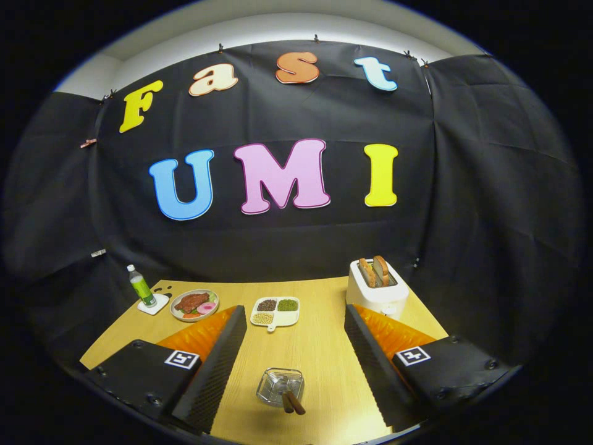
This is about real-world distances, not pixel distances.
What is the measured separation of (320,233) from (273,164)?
1.252ft

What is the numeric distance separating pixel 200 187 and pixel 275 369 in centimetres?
79.8

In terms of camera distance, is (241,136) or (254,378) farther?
(241,136)

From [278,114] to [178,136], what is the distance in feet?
1.485

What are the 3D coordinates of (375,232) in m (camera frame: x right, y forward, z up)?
(0.356, 0.869, -0.050)

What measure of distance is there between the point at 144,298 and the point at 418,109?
5.290ft

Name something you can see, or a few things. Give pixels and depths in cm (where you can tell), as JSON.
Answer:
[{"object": "white toaster", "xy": [378, 293], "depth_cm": 41.1}, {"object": "square black-and-white marker", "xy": [181, 360], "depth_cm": 5.6}, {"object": "green bottle", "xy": [141, 287], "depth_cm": 60.3}, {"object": "wooden desk", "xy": [322, 364], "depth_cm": 37.1}, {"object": "wire cutlery holder", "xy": [280, 387]}]

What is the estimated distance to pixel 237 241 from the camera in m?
0.849

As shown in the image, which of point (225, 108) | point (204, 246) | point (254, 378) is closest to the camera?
point (254, 378)

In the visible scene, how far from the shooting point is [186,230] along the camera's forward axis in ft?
2.718

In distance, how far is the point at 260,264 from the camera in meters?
0.878

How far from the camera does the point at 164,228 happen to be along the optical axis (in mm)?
823

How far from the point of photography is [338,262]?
890mm

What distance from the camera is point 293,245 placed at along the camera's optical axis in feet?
2.827

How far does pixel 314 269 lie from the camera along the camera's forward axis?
35.11 inches

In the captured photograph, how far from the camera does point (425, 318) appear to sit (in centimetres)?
45.9

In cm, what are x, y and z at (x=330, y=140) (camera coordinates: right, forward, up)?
(13.8, 76.4, 38.7)
